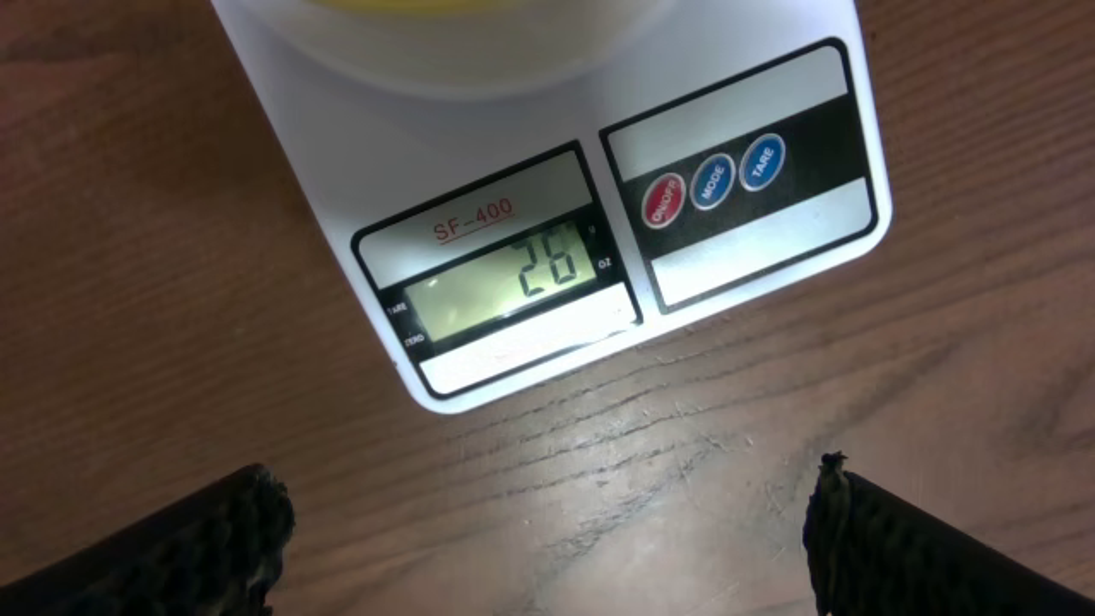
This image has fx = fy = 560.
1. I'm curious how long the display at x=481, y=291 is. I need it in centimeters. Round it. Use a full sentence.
The maximum extent of the display at x=481, y=291 is roughly 5 cm.
